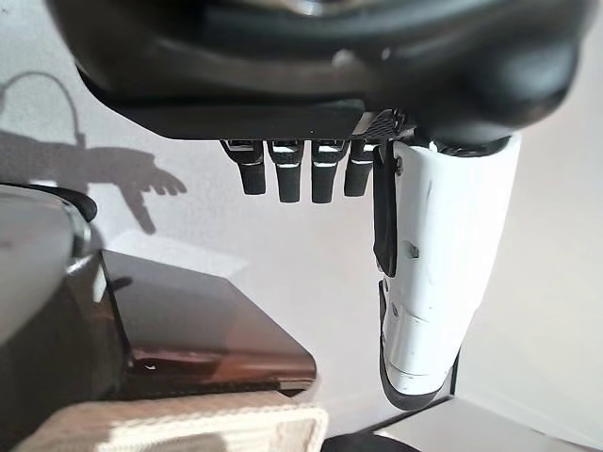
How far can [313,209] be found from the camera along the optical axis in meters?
0.948

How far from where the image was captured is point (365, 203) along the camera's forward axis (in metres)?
1.101

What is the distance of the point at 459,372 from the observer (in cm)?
147.8

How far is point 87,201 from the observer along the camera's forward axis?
579 millimetres

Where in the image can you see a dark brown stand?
[188, 320]

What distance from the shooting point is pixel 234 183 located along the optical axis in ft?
2.543
